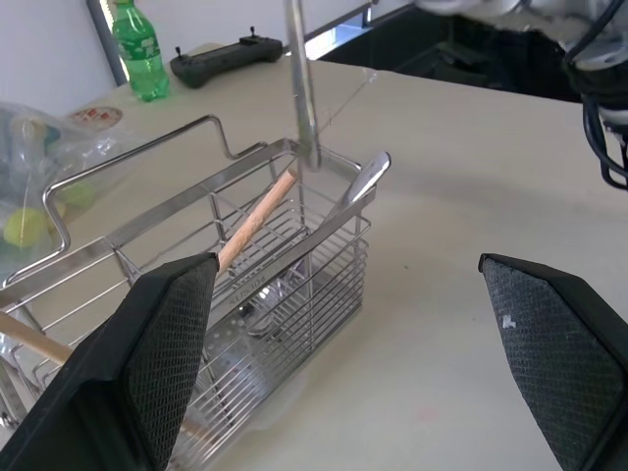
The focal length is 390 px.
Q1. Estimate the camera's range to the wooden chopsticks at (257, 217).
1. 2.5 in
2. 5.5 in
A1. 2. 5.5 in

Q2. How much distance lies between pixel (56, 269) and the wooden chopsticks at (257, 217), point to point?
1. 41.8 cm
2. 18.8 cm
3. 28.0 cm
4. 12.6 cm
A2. 4. 12.6 cm

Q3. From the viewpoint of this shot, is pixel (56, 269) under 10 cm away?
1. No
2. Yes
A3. 1. No

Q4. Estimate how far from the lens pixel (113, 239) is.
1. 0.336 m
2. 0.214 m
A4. 2. 0.214 m

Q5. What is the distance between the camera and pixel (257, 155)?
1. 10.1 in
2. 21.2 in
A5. 1. 10.1 in

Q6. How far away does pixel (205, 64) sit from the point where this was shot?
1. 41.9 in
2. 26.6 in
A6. 2. 26.6 in

